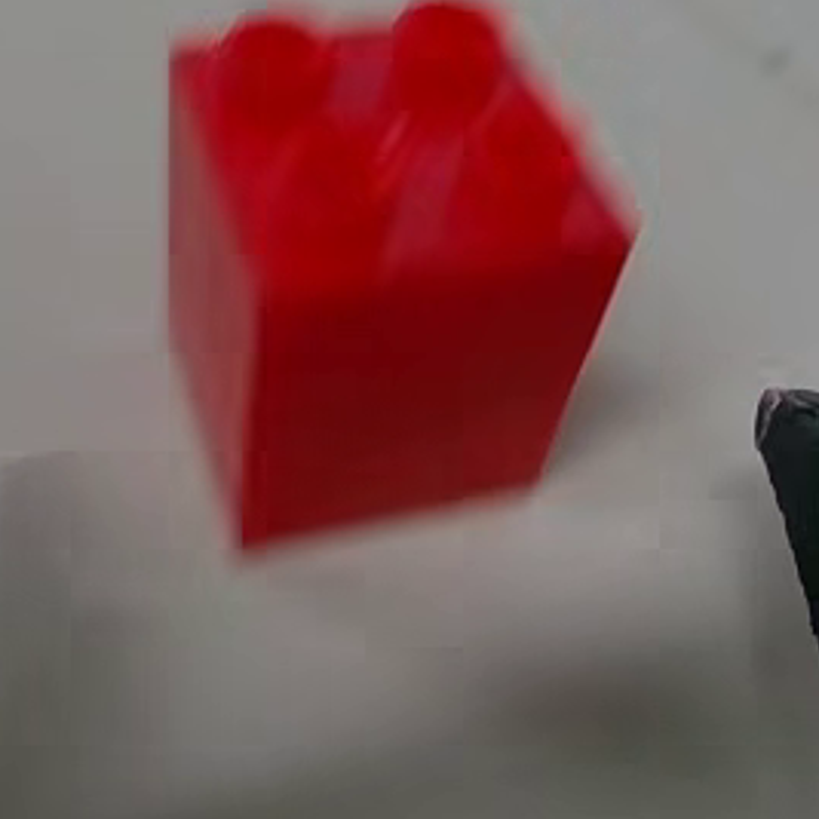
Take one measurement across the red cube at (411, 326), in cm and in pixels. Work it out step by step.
True span ≈ 4.5 cm
Edge pixels: (343, 22), (451, 504)
Span in pixels = √((451 − 343)² + (504 − 22)²) = 494 px
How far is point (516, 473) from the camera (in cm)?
11.4
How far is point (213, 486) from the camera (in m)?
0.11
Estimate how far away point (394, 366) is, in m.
0.10
